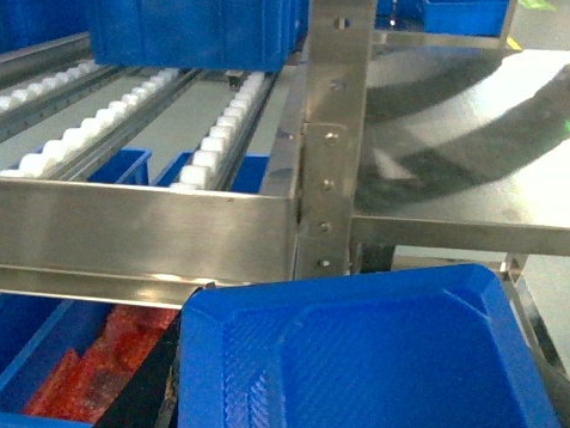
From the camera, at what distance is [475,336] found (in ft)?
0.211

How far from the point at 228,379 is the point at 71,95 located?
2.435ft

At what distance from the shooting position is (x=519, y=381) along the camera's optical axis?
0.062 metres

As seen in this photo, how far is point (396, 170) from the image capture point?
593mm

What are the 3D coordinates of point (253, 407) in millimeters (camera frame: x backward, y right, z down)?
(-62, -4, 25)

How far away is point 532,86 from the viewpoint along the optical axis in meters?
0.839

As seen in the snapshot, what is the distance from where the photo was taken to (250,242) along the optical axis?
1.064 feet

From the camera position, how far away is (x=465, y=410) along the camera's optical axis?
0.200ft

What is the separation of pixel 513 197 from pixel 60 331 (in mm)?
690

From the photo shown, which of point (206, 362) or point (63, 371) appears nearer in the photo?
point (206, 362)

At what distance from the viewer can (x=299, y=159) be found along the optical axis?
0.406 meters

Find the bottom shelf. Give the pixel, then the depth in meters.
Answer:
[93, 222], 0.327 meters

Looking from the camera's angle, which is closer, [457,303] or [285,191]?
[457,303]

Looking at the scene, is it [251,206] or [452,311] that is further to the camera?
[251,206]

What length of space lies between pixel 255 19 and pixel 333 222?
39.1cm

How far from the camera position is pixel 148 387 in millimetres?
68

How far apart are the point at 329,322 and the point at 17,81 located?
809mm

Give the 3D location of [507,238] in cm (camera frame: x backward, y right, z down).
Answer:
(-51.5, 23.7, 2.6)
